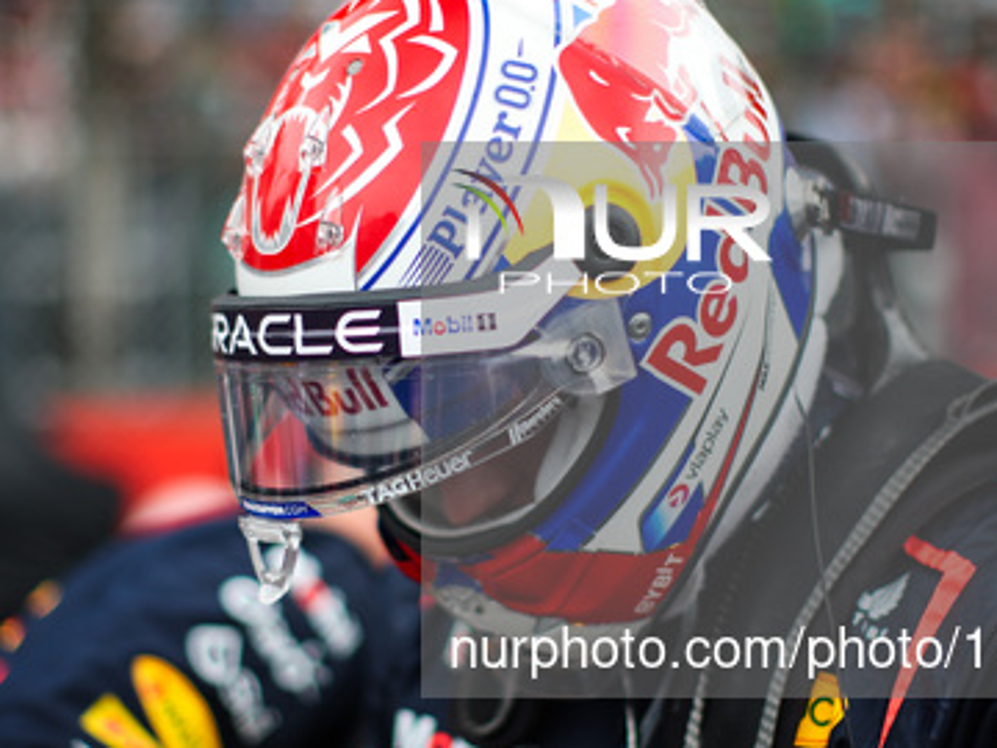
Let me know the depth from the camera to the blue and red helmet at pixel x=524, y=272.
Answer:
1060 mm
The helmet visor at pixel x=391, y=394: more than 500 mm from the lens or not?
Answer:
yep
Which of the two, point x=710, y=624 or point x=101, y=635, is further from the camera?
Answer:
point x=101, y=635
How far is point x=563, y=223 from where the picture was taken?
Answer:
1060 mm
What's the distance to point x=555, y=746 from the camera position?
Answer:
1165 mm
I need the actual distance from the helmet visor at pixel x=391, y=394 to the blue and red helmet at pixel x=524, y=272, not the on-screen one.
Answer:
82 mm
